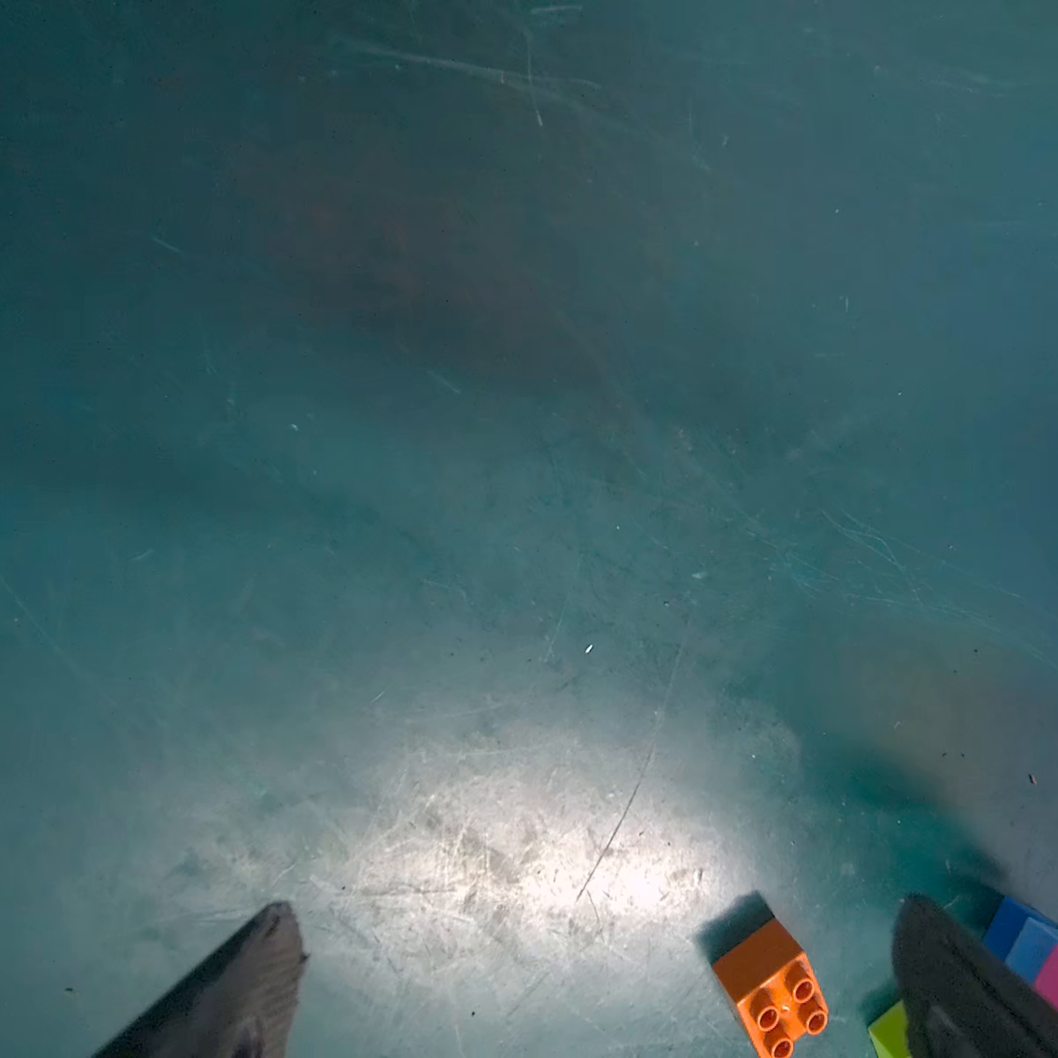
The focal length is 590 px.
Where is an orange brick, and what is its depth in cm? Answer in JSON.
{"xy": [772, 984], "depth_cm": 21.8}
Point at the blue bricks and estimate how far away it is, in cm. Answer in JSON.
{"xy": [1028, 944], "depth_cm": 25.8}
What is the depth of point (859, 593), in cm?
22.6
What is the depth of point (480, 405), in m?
0.176
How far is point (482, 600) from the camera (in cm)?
18.5
